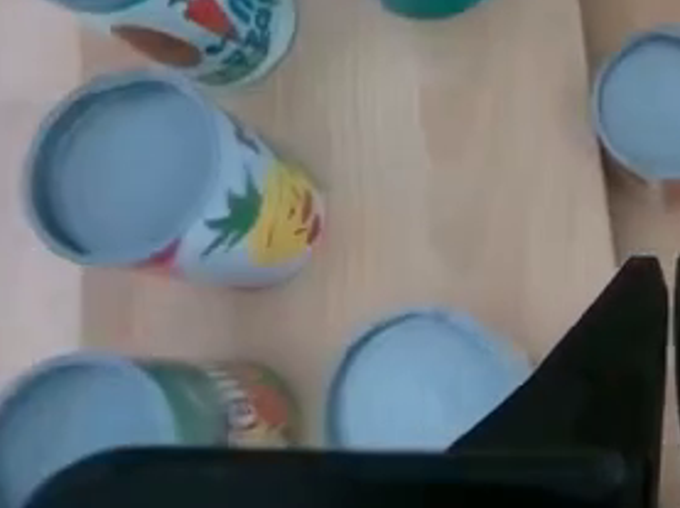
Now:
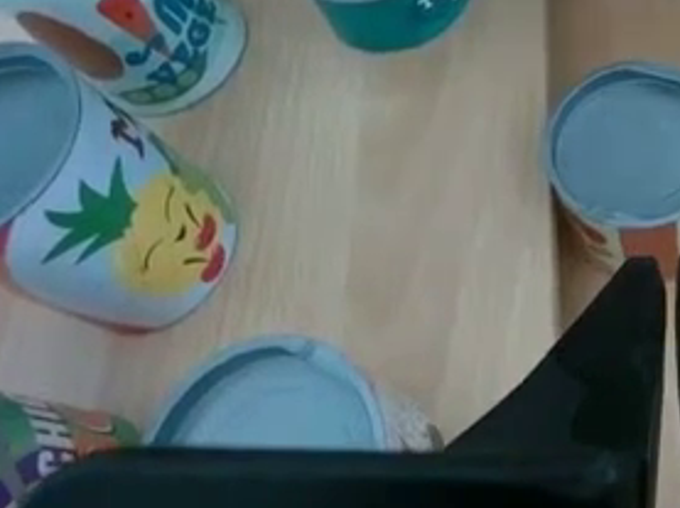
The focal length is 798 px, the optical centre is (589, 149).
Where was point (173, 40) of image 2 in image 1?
[244, 29]
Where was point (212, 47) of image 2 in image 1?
[273, 27]
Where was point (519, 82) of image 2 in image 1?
[559, 45]
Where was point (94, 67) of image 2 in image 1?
[177, 60]
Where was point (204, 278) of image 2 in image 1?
[308, 242]
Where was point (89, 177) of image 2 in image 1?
[232, 186]
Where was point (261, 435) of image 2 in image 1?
[411, 382]
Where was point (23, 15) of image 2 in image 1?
[120, 28]
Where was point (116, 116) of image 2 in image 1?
[234, 125]
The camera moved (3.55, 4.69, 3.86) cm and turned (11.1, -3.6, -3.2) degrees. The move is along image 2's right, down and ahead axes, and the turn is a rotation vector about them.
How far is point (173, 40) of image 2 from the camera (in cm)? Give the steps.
Match in image 1: (244, 29)
Lens distortion: small
Corrected for the turn = (244, 29) rotated by (-11.1, 3.6, 3.2) degrees = (309, 169)
Disparity in x = 309 - 173 = 136 px
Pixels from centre = 309 - 589 = -280 px
Depth = (focal length * move right - pixels from centre * move ahead) / disparity = (798 * 3.55 - (-280) * 3.86) / 136 = (2832.9 - (-1080.8)) / 136 = 3913.7 / 136 = 28.8 cm
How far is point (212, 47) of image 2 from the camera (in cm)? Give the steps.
Match in image 1: (273, 27)
Lens distortion: small
Corrected for the turn = (273, 27) rotated by (-11.1, 3.6, 3.2) degrees = (336, 168)
Disparity in x = 336 - 212 = 124 px
Pixels from centre = 336 - 589 = -253 px
Depth = (focal length * move right - pixels from centre * move ahead) / disparity = (798 * 3.55 - (-253) * 3.86) / 124 = (2832.9 - (-976.58)) / 124 = 3809.48 / 124 = 30.7 cm
